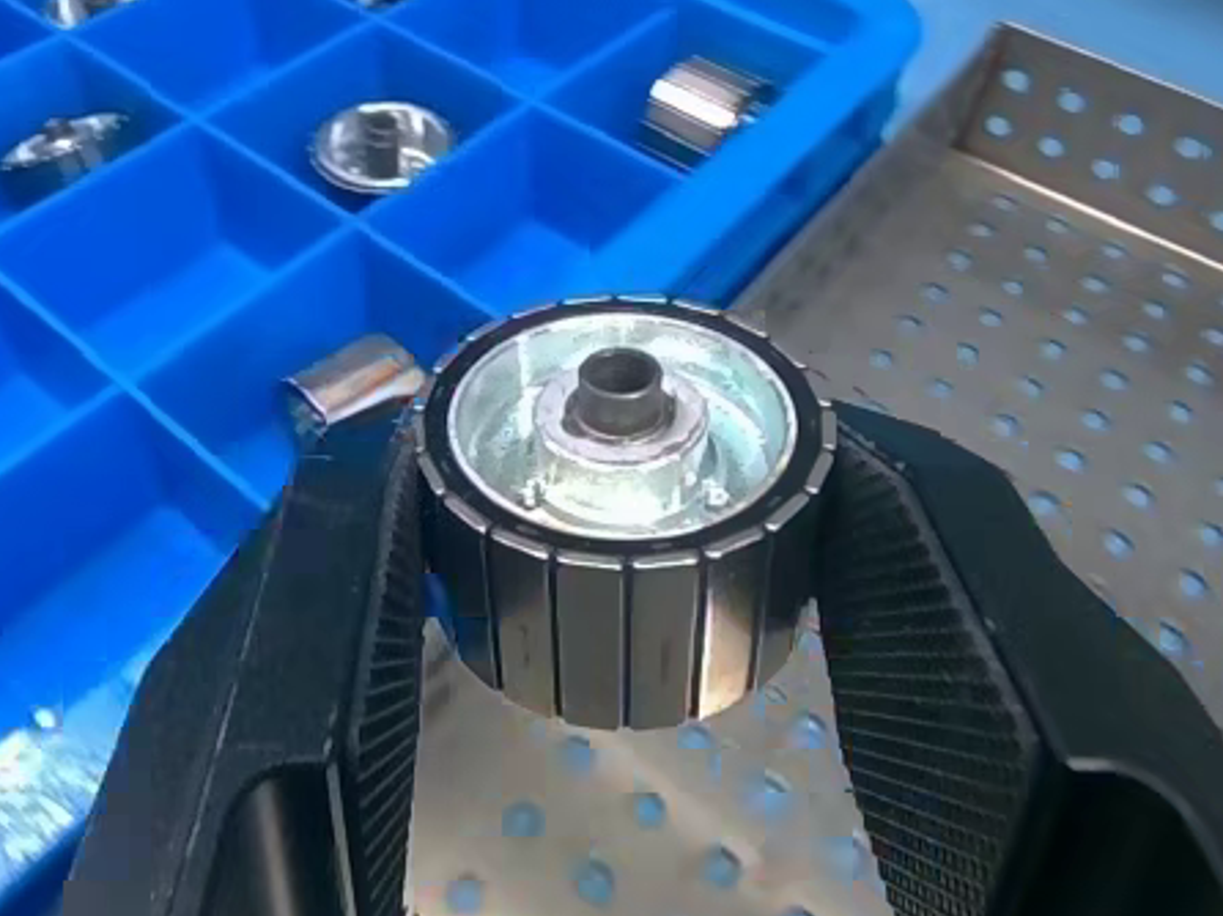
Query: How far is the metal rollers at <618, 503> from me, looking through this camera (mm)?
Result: About 83 mm.
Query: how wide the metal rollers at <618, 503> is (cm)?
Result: About 2.9 cm, judging by the image.
